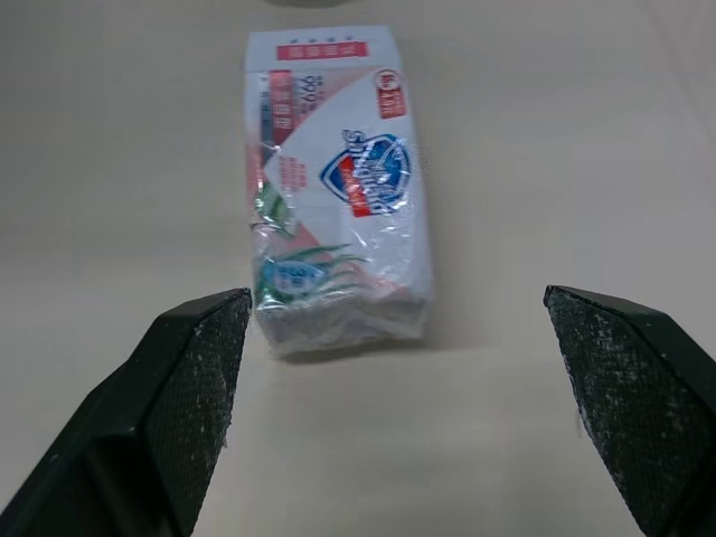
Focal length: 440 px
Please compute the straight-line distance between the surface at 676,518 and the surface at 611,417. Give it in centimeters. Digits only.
1.7
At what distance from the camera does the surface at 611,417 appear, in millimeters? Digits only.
77
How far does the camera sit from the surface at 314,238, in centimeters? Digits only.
13.4
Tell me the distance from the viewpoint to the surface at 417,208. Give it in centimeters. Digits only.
13.7
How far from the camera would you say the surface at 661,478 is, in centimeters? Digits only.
6.5
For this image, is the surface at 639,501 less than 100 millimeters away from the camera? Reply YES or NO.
YES
